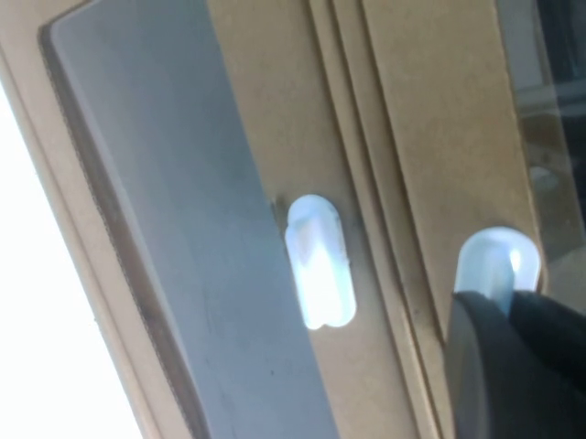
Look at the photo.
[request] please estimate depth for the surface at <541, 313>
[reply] Around 9 centimeters.
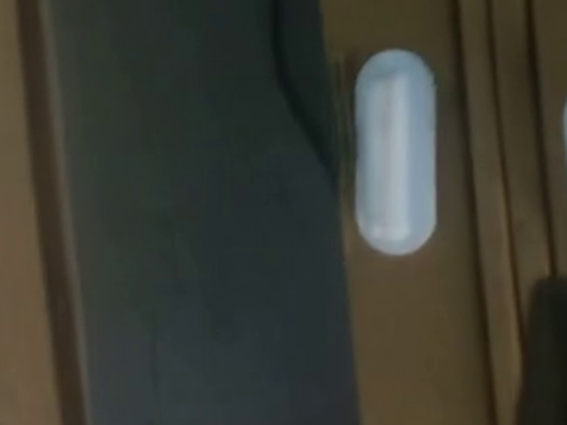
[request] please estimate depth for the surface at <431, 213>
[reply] Around 21 centimeters.
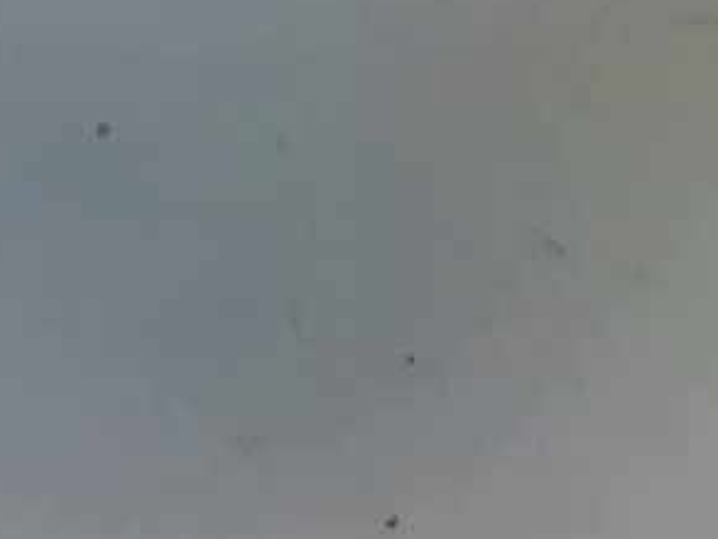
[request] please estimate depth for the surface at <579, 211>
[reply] Around 36 centimeters.
